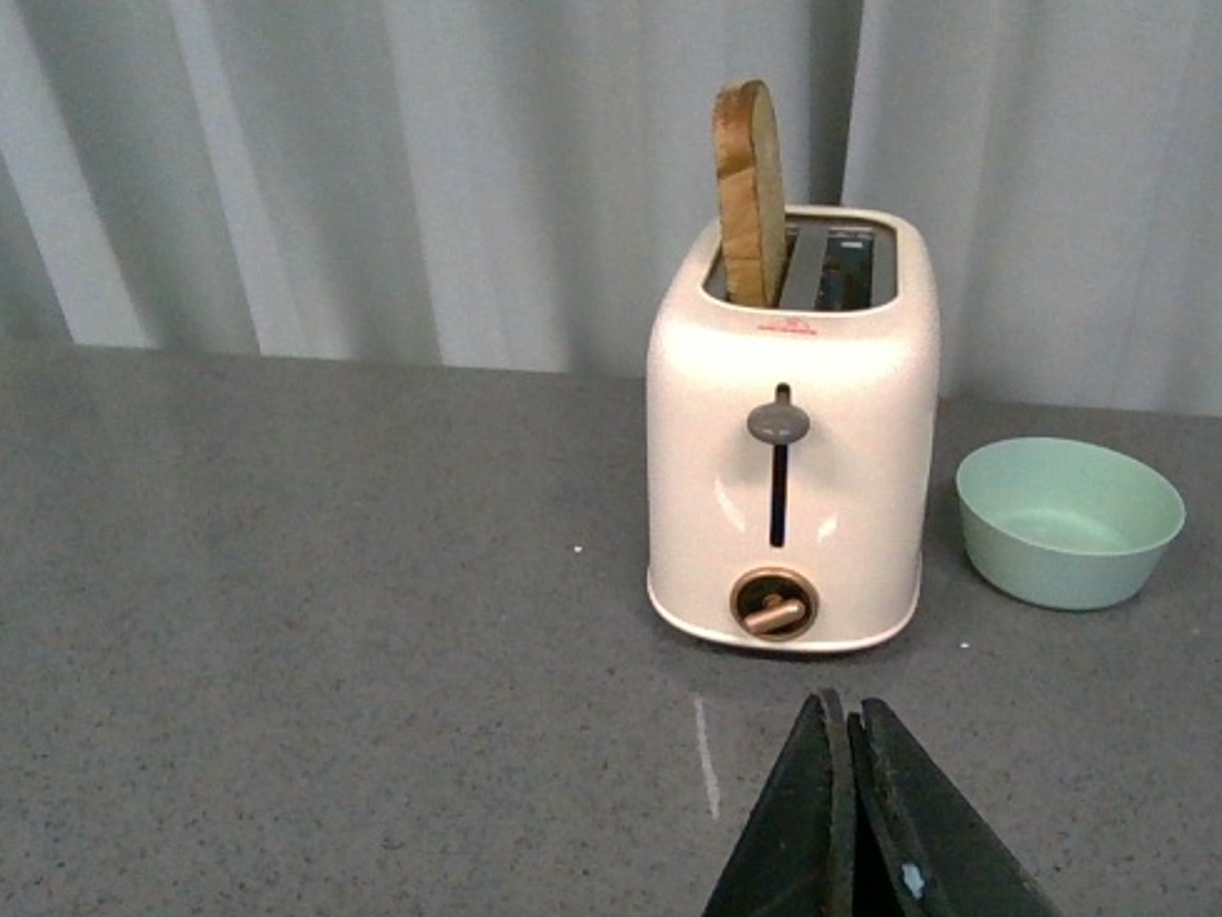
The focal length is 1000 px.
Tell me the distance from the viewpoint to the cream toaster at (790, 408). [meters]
0.386
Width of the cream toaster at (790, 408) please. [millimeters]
121
